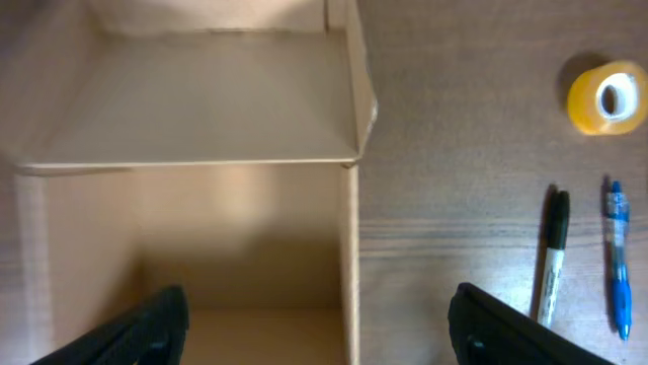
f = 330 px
(1) Would a gripper entering from the right border of the photo reach the tape roll sooner than one entering from the left border?
Solution: yes
(2) Moving the tape roll which way, right or left, would make it less off-centre in the picture?
Solution: left
